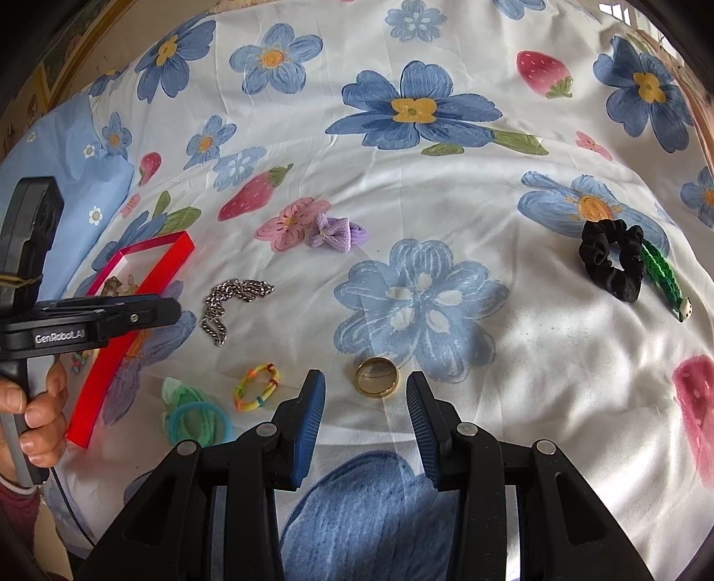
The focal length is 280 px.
lens-to-spot at pixel (342, 315) distance - 17.2 centimeters
the spot at pixel (281, 102) depth from viewpoint - 40.1 centimeters
range the spot at pixel (290, 182) to the spot at pixel (442, 530) - 35.5 centimeters
the spot at pixel (442, 530) depth from viewpoint - 8.2 centimeters
